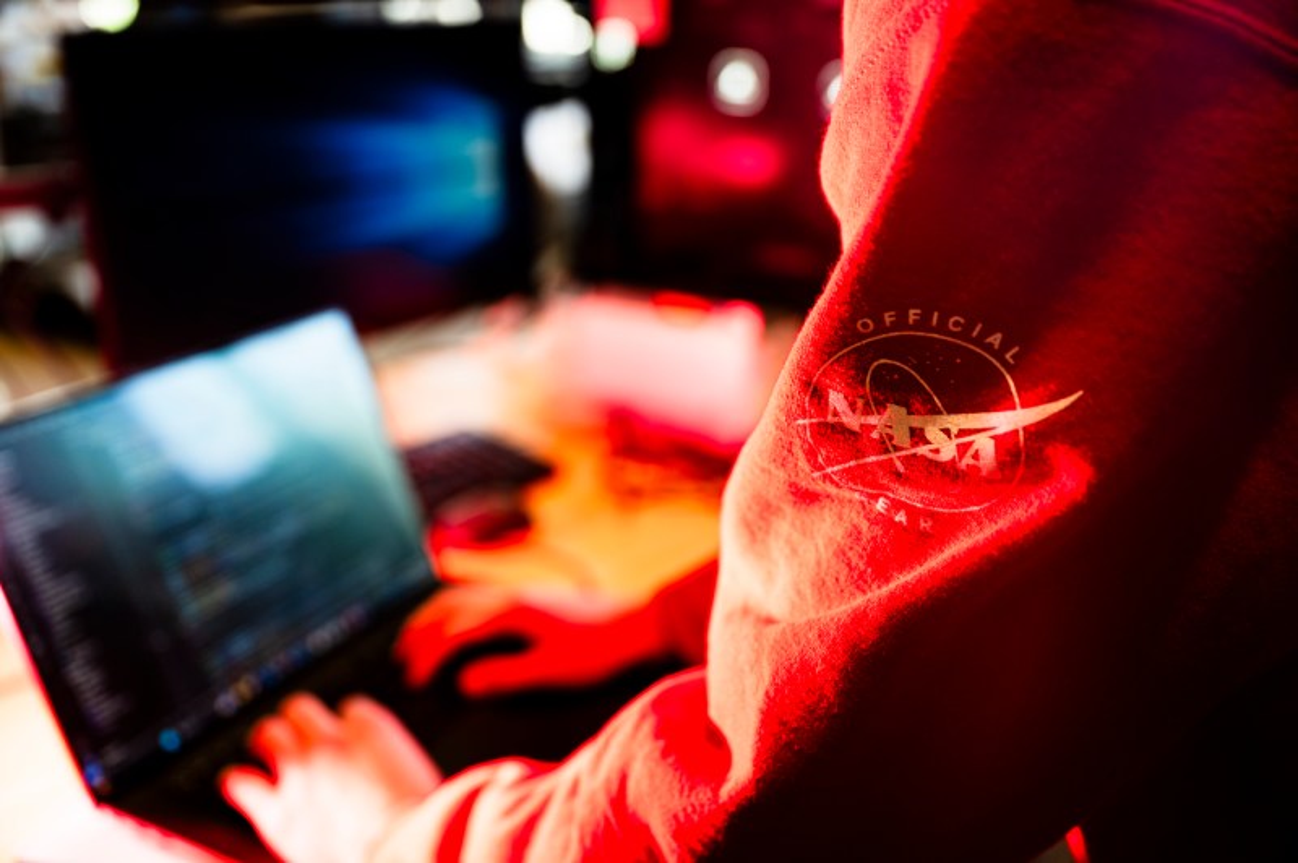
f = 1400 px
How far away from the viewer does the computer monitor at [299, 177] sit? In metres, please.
1.50
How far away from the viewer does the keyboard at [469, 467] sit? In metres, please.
1.62
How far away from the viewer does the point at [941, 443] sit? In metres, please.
0.80
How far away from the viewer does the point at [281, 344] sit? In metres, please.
1.29
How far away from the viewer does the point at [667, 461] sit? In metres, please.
1.71
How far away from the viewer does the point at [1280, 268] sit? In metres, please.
0.75
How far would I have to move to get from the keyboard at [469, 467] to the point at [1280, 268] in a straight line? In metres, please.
1.04
